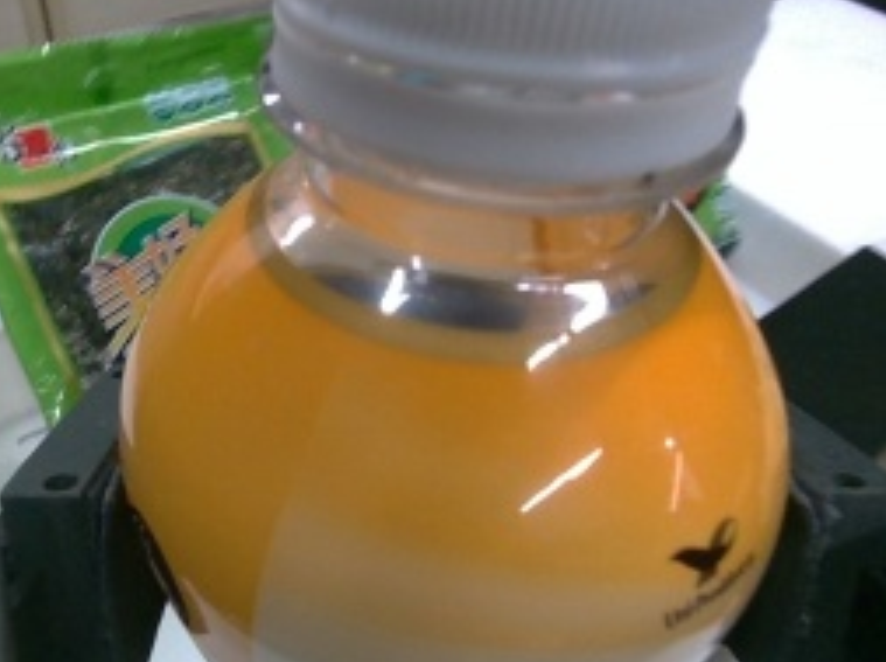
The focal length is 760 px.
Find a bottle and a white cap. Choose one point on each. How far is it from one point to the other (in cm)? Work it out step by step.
Bottle: pixel (453, 425), depth ≈ 5.9 cm
White cap: pixel (516, 57), depth ≈ 4.7 cm
Offset across the image ≈ 2.4 cm
Depth offset = 5.9 - 4.7 = 1.2 cm
Distance = sqrt(offset across the image^2 + depth offset^2) = sqrt(2.4^2 + 1.2^2) = 2.7 cm
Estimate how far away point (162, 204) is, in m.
0.234
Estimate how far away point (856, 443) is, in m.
0.197
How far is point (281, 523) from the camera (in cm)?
6.1
